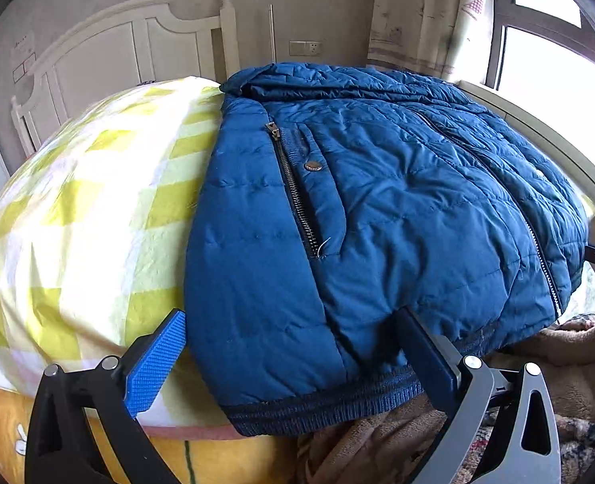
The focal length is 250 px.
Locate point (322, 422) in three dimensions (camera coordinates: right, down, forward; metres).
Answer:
(0.011, 0.078, 0.085)

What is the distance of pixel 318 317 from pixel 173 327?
6.2cm

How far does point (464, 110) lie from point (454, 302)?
0.421 meters

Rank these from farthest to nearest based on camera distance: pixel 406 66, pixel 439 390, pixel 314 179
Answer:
1. pixel 406 66
2. pixel 314 179
3. pixel 439 390

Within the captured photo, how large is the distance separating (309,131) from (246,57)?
1.142 meters

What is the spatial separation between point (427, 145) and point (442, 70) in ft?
2.207

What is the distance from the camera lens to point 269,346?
0.304ft

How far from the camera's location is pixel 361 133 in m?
0.204

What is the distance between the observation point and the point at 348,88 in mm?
304

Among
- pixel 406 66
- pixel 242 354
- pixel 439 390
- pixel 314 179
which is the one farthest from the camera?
pixel 406 66

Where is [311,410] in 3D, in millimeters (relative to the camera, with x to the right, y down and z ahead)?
(6, 69, 85)

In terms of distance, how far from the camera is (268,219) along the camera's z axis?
134 millimetres

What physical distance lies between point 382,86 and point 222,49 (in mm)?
1021

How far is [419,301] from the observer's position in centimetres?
10.1

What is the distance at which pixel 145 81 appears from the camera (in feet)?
2.871

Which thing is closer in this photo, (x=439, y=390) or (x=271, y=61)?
(x=439, y=390)

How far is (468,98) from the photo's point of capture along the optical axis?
1.172 ft

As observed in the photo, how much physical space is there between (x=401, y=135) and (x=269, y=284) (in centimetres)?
18.7

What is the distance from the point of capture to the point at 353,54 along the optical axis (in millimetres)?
1041

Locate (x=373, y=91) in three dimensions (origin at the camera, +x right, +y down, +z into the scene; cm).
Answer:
(11.5, -22.6, 31.1)

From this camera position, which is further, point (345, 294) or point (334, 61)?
point (334, 61)

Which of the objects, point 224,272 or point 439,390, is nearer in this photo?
point 439,390

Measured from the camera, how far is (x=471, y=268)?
10.6cm
